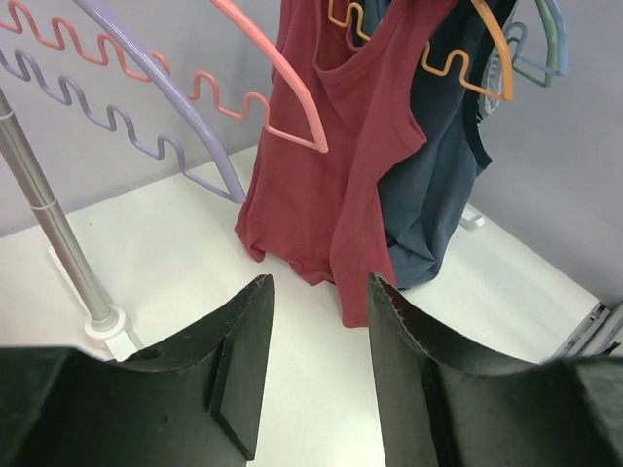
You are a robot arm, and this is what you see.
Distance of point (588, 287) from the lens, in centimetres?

roughly 70.5 centimetres

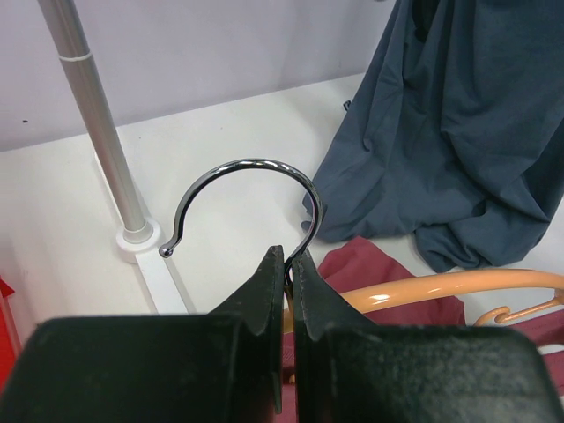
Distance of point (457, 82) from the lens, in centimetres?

roughly 46.1 centimetres

